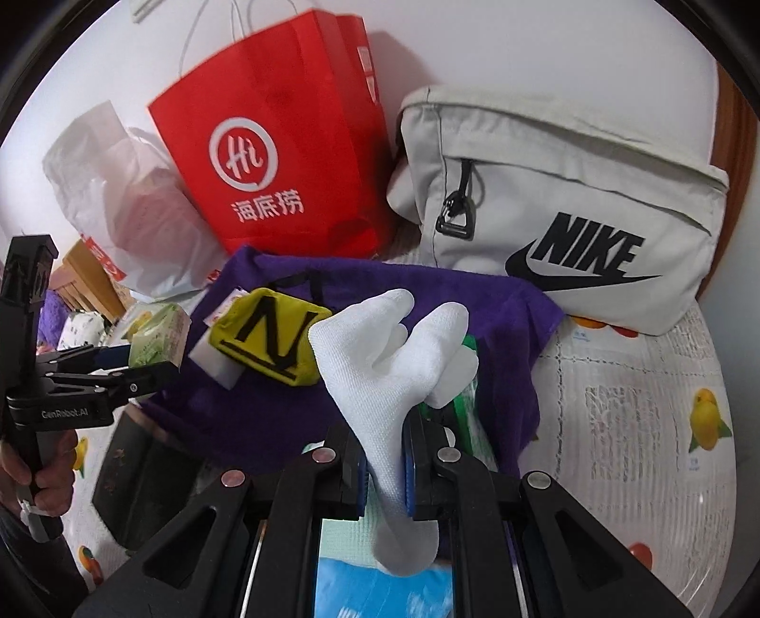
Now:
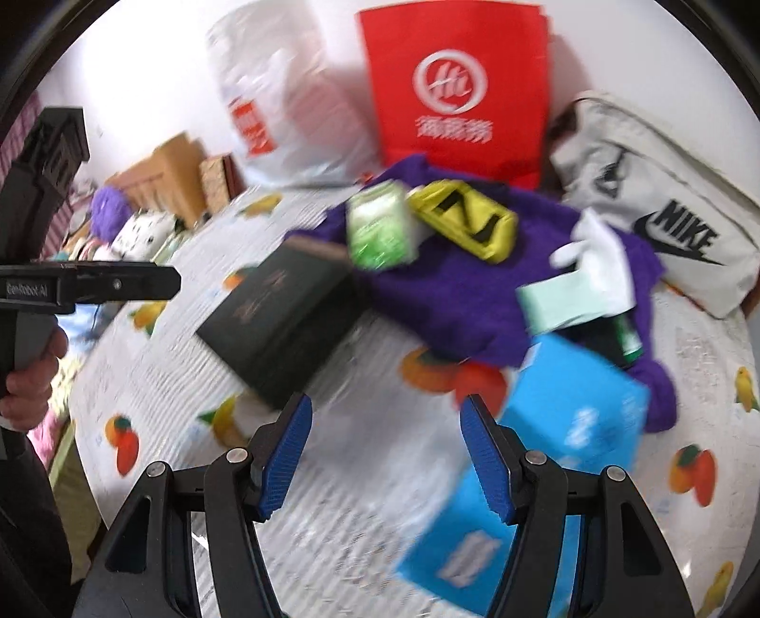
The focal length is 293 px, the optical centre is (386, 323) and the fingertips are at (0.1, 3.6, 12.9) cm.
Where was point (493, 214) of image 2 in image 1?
[308, 315]
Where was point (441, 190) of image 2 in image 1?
[244, 305]
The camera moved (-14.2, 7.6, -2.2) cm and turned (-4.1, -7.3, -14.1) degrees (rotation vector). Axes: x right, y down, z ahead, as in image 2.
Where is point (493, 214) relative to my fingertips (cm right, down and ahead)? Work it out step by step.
Same point in image 1: (308, 315)
Lens distortion: too large to triangulate
Depth by eye ≈ 27.3 cm
Right of the camera ≈ 11.1 cm
Down from the camera ≈ -11.2 cm
Offset = (right, down, depth) - fingertips = (11.1, -11.2, 27.3) - (0.1, 3.6, 12.9) = (11.0, -14.8, 14.4) cm
Would closing now pinch that exact spot? no
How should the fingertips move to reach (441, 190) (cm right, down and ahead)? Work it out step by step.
Same point in image 1: (244, 305)
Lens distortion: too large to triangulate
Depth by eye ≈ 26.4 cm
Right of the camera ≈ 5.5 cm
Down from the camera ≈ -13.1 cm
Offset = (right, down, depth) - fingertips = (5.5, -13.1, 26.4) - (0.1, 3.6, 12.9) = (5.4, -16.7, 13.5) cm
Would closing now pinch that exact spot? no
